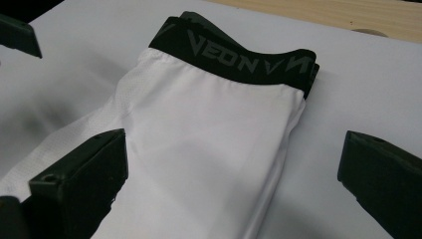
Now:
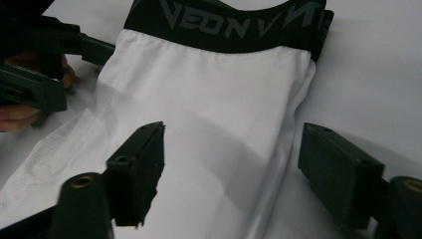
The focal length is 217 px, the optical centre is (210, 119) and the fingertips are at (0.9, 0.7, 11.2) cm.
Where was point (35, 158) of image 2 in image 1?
[45, 150]
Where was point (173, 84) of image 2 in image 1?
[190, 100]
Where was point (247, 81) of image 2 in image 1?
[253, 106]
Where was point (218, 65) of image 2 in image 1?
[231, 90]
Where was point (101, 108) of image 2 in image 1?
[118, 110]
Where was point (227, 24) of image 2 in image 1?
[240, 60]
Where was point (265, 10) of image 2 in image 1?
[270, 55]
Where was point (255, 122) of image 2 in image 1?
[258, 139]
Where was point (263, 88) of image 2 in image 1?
[267, 113]
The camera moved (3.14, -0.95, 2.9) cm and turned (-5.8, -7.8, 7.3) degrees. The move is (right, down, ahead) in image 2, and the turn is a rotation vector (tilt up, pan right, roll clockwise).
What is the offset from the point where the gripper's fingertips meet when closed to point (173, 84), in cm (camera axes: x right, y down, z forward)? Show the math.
Match in image 1: (190, 100)
Lens distortion: small
With the camera's turn undone = (190, 100) rotated by (5.8, 7.8, -7.3) degrees = (216, 79)
Shift in x = 216 - 173 = 43 px
Pixels from centre = 216 - 210 = 6 px
Depth = (focal length * move right - pixels from centre * move ahead) / shift = (217 * 3.14 - 6 * 2.9) / 43 = (681.38 - 17.4) / 43 = 663.98 / 43 = 15.4 cm
Right of the camera = (x - centre x) * depth / focal length = (173 - 210) * 15.4 / 217 = -2.6 cm
Down from the camera = (y - centre y) * depth / focal length = (84 - 119) * 15.4 / 217 = -2.5 cm
Offset = (right, down, depth) - fingertips = (-2.6, -2.5, 15.4) - (0.9, 0.7, 11.2) = (-3.5, -3.2, 4.2) cm
Between the fingers? no
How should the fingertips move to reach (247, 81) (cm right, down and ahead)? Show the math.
Match in image 1: (253, 106)
Lens distortion: small
With the camera's turn undone = (253, 106) rotated by (5.8, 7.8, -7.3) degrees = (282, 75)
Shift in x = 282 - 247 = 35 px
Pixels from centre = 282 - 210 = 72 px
Depth = (focal length * move right - pixels from centre * move ahead) / shift = (217 * 3.14 - 72 * 2.9) / 35 = (681.38 - 208.8) / 35 = 472.58 / 35 = 13.5 cm
Right of the camera = (x - centre x) * depth / focal length = (247 - 210) * 13.5 / 217 = 2.3 cm
Down from the camera = (y - centre y) * depth / focal length = (81 - 119) * 13.5 / 217 = -2.4 cm
Offset = (right, down, depth) - fingertips = (2.3, -2.4, 13.5) - (0.9, 0.7, 11.2) = (1.4, -3.1, 2.3) cm
Between the fingers? no
